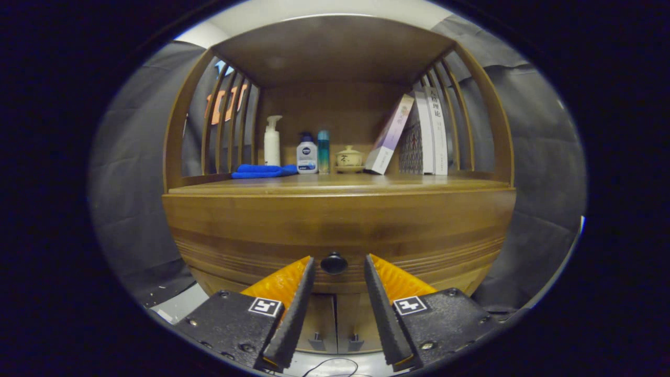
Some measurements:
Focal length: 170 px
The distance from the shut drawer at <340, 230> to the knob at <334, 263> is 4cm.
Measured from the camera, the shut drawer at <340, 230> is 16cm away.
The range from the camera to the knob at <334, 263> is 15cm.
